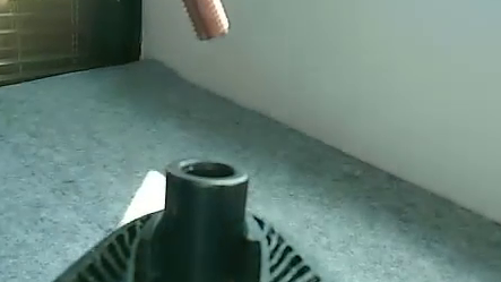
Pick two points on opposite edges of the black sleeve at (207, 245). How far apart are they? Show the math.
Physical span ~ 2.1 cm
Endpoints: (152, 245), (247, 245)
Span in the image = 247 - 152 = 95 px
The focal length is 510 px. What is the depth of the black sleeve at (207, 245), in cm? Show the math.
Distance from the camera = focal length * physical span / span in the image = 510 * 2.1 / 95 = 11.3 cm
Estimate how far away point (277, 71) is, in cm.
65.0
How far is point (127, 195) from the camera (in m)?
0.482
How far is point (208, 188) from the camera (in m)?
0.107
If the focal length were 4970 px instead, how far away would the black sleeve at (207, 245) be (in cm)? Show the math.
Distance from the camera = focal length * physical span / span in the image = 4970 * 2.1 / 95 = 109.9 cm
